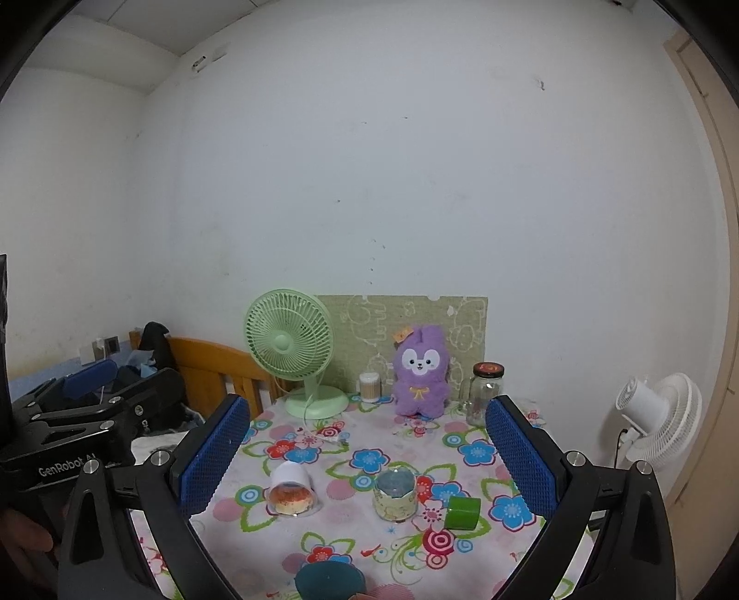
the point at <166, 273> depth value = 96.9 centimetres
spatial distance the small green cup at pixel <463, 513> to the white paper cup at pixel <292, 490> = 28.7 centimetres
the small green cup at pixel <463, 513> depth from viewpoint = 30.7 centimetres
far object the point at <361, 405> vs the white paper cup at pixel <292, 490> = the point at <361, 405>
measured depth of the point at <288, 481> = 35.9 centimetres
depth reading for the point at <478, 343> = 70.5 centimetres
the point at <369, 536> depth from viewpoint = 32.0 centimetres
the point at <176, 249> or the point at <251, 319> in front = the point at <251, 319>
